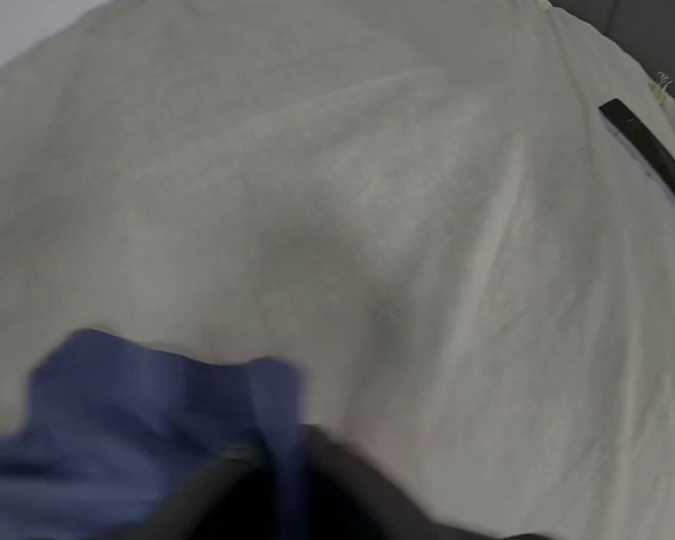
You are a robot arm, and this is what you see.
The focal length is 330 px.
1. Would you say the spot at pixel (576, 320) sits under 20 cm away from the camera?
yes
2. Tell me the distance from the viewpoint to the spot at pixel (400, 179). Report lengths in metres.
About 0.160 m.
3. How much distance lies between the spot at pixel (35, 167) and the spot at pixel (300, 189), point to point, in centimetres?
They're about 21.2 cm apart.
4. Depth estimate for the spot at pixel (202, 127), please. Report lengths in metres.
Approximately 0.179 m.
